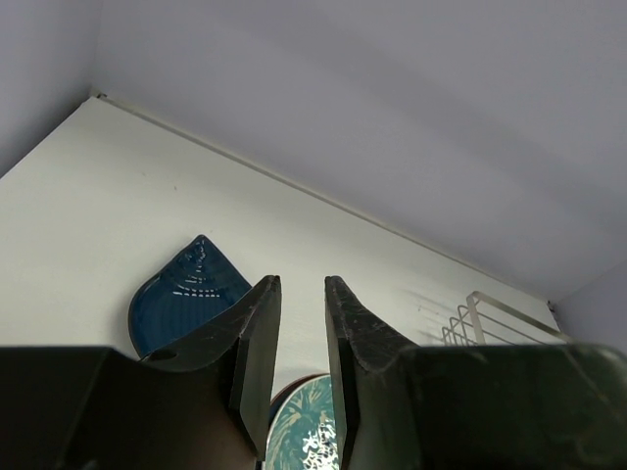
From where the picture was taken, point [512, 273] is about 97.6 cm away.
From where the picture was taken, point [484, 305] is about 82.7 cm away.
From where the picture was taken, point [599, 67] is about 63.7 cm away.
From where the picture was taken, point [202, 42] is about 62.4 cm away.
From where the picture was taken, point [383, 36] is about 61.1 cm away.
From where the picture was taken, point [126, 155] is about 58.2 cm away.
